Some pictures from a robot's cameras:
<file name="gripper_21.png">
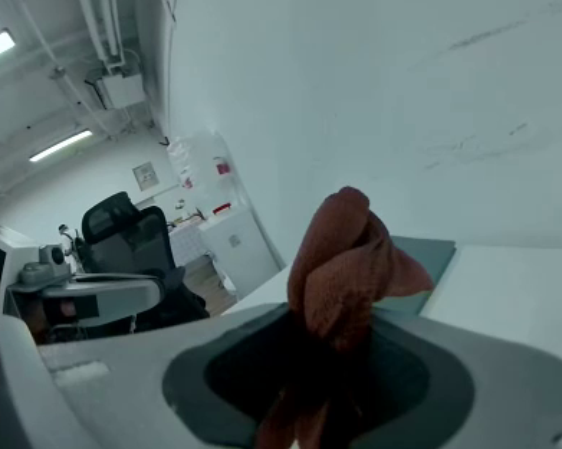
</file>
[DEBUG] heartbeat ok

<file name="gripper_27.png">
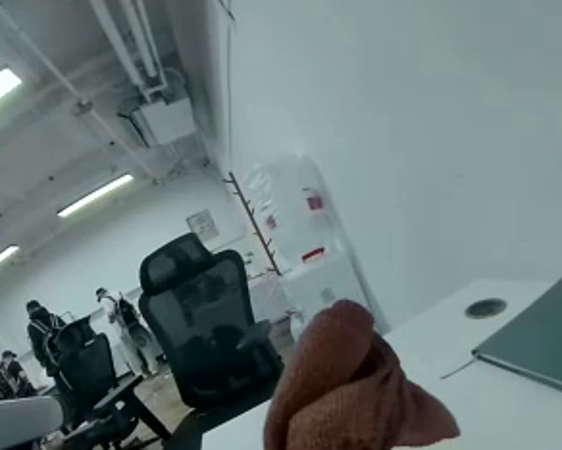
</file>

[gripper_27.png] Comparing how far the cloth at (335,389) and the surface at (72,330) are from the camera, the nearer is the cloth at (335,389).
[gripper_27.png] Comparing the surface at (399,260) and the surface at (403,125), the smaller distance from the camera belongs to the surface at (403,125).
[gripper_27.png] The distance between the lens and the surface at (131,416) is 159.7 centimeters.
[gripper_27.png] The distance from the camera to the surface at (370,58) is 68.5 centimeters.
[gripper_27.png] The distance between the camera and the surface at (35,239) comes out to 407.0 centimeters.
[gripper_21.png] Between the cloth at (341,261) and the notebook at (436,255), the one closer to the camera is the cloth.
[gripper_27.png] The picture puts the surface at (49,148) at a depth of 334.9 centimeters.
